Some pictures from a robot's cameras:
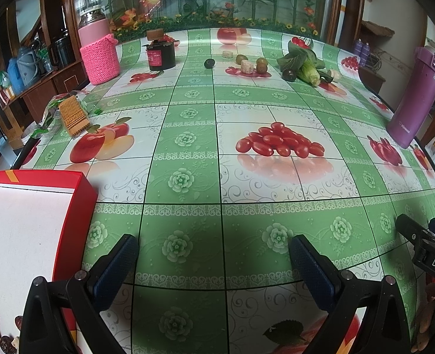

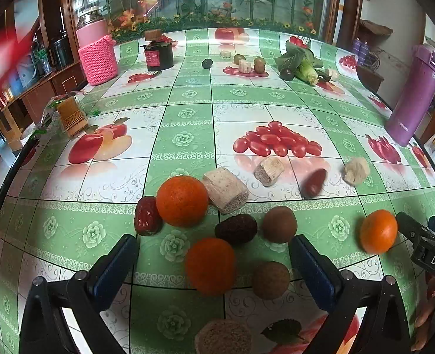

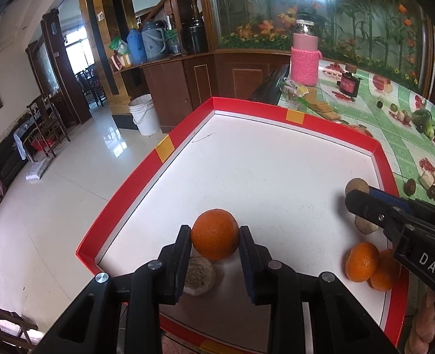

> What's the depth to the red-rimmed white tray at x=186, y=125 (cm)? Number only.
21.3
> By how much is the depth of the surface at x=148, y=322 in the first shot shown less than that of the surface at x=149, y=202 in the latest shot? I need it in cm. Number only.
8.9
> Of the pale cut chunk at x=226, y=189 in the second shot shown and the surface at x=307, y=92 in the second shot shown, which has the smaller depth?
pale cut chunk at x=226, y=189 in the second shot shown
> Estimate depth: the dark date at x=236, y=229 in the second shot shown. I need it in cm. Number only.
10.3
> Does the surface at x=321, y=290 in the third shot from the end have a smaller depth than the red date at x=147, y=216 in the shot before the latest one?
yes
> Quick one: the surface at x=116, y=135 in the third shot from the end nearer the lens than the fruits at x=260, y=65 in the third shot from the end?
yes
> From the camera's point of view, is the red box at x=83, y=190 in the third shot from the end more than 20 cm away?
no
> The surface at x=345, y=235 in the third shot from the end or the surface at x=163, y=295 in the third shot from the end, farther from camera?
surface at x=345, y=235 in the third shot from the end
